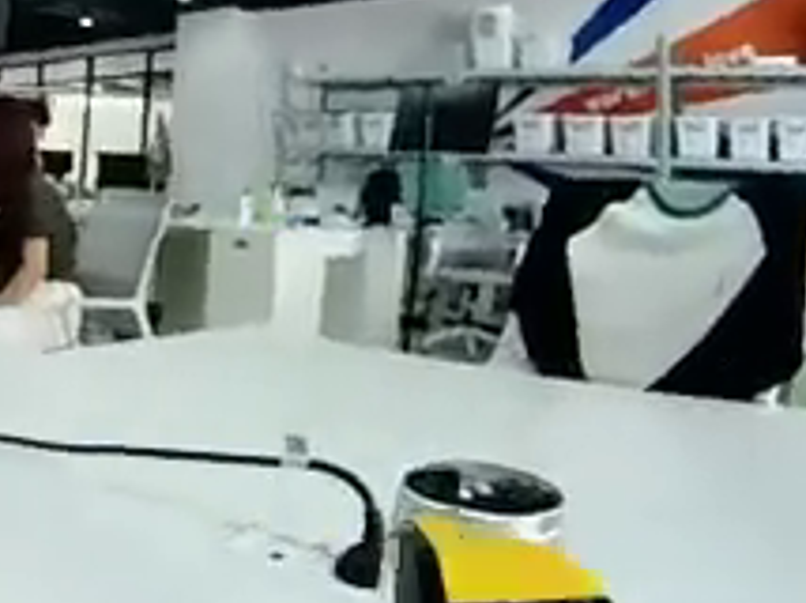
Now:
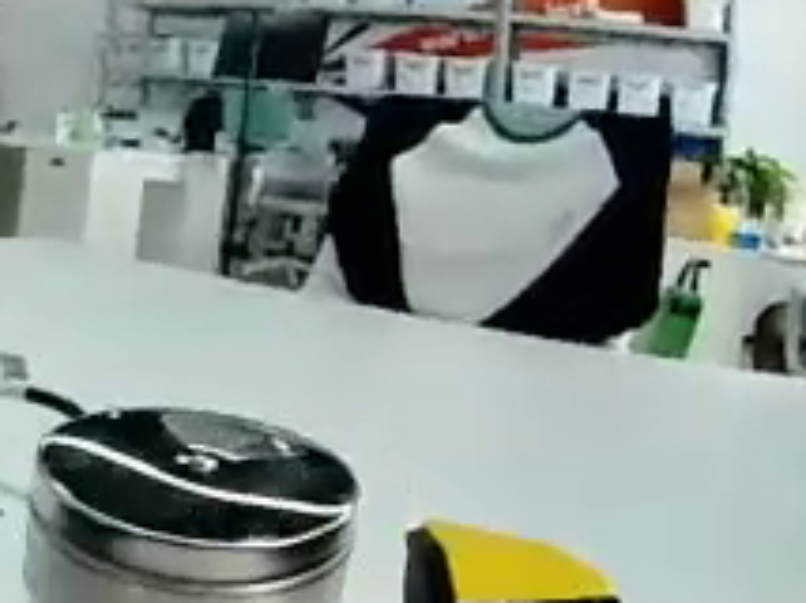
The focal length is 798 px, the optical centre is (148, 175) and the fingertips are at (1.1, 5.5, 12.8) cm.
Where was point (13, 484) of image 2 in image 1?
[300, 536]
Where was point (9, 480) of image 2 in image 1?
[296, 534]
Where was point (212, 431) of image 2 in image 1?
[492, 474]
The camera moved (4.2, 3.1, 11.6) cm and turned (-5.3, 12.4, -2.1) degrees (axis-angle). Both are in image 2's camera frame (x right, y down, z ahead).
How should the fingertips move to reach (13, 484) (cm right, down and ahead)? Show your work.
Match in image 1: (300, 536)
Lens distortion: too large to triangulate
Depth by eye ≈ 35.4 cm
Right of the camera ≈ -6.4 cm
Down from the camera ≈ 14.6 cm
Offset = (right, down, depth) − fingertips = (-6.4, 14.6, 35.4) − (1.1, 5.5, 12.8) = (-7.5, 9.1, 22.6) cm
Between the fingers? no
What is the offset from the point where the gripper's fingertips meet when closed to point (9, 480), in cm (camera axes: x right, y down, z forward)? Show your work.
Match in image 1: (296, 534)
Lens distortion: too large to triangulate
Depth by eye ≈ 35.7 cm
Right of the camera ≈ -6.6 cm
Down from the camera ≈ 14.5 cm
Offset = (right, down, depth) − fingertips = (-6.6, 14.5, 35.7) − (1.1, 5.5, 12.8) = (-7.7, 9.0, 22.9) cm
Between the fingers? no
